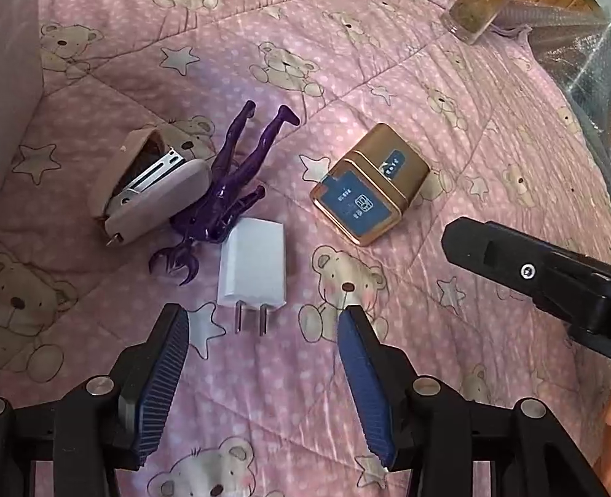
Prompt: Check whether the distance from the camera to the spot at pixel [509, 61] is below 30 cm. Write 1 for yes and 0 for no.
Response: 0

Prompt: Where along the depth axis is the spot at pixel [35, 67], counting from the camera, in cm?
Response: 14.9 cm.

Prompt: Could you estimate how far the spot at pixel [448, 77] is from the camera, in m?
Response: 0.389 m.

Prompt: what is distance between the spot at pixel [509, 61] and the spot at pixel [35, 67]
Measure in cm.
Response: 69.9 cm.

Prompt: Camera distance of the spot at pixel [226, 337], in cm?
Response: 17.8 cm.

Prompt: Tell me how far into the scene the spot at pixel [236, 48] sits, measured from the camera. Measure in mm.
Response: 261 mm.

